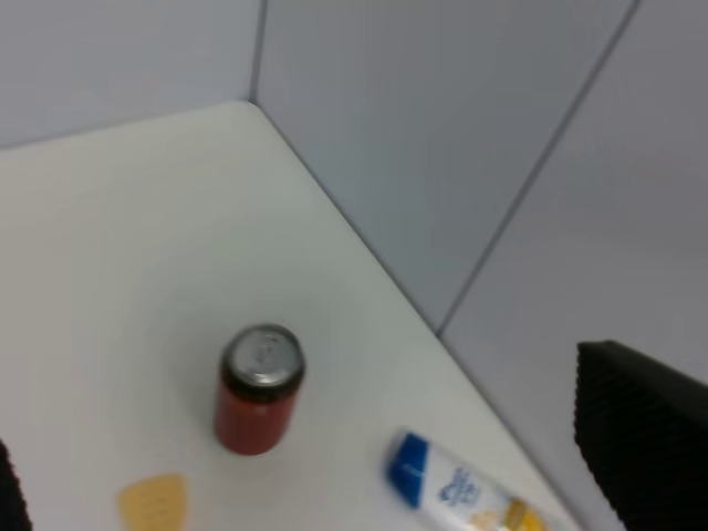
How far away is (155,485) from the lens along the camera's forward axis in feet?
1.704

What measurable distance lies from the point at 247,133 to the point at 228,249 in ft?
0.623

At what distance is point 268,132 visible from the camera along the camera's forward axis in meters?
0.826

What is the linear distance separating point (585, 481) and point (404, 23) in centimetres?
41.5

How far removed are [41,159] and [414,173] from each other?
1.267ft

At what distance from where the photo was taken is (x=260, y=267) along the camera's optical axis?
68.5 centimetres

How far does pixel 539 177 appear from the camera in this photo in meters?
0.509

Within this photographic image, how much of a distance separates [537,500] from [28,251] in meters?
0.508

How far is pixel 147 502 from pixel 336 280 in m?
0.285

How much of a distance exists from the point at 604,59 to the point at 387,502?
0.373 m

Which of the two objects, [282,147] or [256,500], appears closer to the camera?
[256,500]

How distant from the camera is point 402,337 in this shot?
674mm

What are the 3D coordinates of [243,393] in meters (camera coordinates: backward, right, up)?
(-0.486, -0.081, -0.092)

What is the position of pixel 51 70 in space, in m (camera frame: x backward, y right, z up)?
(-0.672, -0.301, 0.193)

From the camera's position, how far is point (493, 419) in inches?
24.96

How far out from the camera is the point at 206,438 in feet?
1.830

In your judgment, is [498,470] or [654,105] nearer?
[654,105]

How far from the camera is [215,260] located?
676mm

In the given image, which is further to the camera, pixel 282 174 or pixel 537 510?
pixel 282 174

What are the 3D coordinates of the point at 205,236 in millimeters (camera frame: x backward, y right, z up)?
(-693, -155, 31)

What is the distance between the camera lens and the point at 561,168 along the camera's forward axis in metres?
0.491
